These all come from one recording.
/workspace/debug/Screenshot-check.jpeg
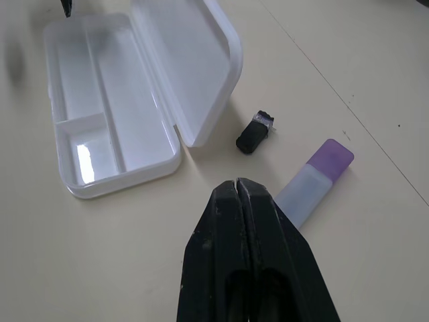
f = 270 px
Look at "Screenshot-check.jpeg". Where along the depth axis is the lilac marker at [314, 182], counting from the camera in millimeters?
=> 199
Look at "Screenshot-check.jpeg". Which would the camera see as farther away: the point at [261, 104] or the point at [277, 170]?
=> point at [261, 104]
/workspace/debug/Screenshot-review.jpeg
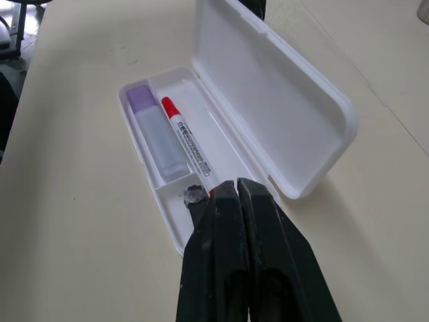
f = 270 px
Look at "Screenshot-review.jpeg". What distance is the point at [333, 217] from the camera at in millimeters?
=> 207
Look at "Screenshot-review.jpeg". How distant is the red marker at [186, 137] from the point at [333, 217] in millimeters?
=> 139
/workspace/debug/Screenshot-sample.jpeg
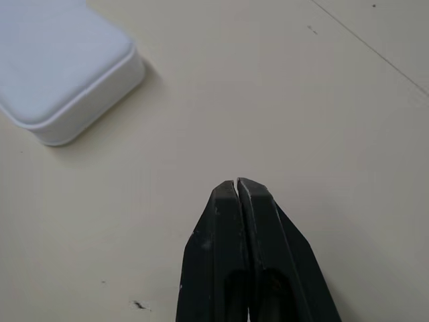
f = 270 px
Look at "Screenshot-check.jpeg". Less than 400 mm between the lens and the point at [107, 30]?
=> yes
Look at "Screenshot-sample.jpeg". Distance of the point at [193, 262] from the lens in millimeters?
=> 61
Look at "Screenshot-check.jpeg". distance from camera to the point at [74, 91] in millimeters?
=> 234
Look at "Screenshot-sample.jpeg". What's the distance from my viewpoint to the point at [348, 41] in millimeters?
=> 194
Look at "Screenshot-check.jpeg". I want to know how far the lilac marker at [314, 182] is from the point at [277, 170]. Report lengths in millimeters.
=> 31
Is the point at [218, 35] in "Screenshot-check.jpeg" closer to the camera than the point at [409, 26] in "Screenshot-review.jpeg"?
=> yes
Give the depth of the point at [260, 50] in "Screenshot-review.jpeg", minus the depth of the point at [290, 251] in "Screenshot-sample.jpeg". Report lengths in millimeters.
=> 129
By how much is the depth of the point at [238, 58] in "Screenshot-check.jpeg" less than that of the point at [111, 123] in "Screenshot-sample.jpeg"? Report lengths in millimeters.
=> 29
